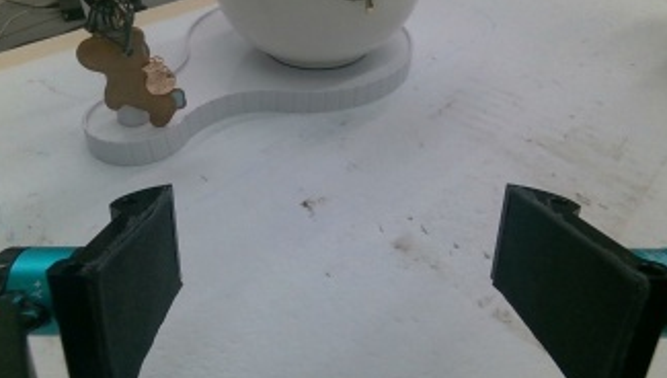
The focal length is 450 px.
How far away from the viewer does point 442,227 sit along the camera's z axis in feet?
0.73

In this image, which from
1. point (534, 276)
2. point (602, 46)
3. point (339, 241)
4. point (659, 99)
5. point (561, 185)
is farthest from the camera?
point (602, 46)

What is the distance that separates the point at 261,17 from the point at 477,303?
0.631 ft

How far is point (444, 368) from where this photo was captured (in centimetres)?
16.6

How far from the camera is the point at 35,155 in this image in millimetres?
237

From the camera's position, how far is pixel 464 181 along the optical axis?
0.25 meters

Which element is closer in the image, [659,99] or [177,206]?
[177,206]

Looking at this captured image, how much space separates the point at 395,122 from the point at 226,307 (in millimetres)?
169

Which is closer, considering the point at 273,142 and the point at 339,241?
the point at 339,241

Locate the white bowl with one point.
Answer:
[315, 13]

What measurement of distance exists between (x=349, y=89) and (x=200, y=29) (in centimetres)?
13.8

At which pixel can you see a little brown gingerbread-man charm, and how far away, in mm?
[132,77], 219 mm

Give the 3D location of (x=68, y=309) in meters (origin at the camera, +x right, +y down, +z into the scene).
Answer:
(-0.041, 0.019, 0.065)

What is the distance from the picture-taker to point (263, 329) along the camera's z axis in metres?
0.17

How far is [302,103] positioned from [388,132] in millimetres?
58

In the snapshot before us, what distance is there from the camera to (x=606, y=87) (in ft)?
1.14

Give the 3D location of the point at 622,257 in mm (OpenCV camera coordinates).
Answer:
(47, 11, 76)

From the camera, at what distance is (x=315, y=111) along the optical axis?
29.1cm

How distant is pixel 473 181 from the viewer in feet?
0.83
